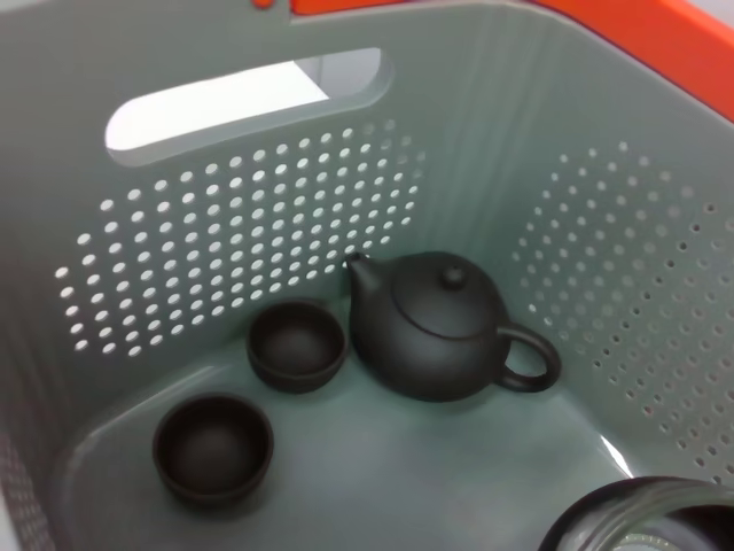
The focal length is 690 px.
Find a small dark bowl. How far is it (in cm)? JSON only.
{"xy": [296, 341], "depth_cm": 34.3}
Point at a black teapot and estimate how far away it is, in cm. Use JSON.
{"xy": [431, 327], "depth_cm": 32.1}
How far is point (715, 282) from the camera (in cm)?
27.2
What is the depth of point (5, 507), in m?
0.14
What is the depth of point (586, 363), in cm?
34.4
